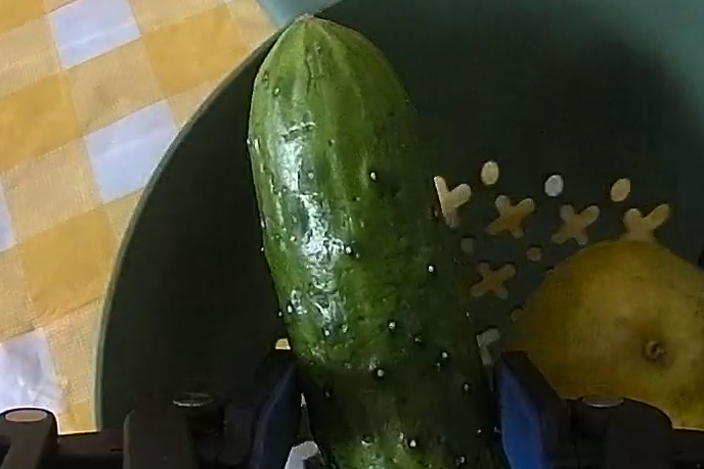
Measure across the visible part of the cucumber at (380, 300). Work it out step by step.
True size ~ 3.4 cm
Edge pixels: (286, 326), (461, 279)
Apparent size = sqrt((461 - 286)**2 + (326 - 279)**2) = 181 px
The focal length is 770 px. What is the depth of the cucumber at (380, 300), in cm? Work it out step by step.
Depth = focal length * true size / apparent size = 770 * 3.4 / 181 = 14.5 cm
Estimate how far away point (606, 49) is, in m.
0.197
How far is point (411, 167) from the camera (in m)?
0.142
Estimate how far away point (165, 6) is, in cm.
26.1
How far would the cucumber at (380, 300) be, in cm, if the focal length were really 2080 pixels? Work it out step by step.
Depth = focal length * true size / apparent size = 2080 * 3.4 / 181 = 39.1 cm
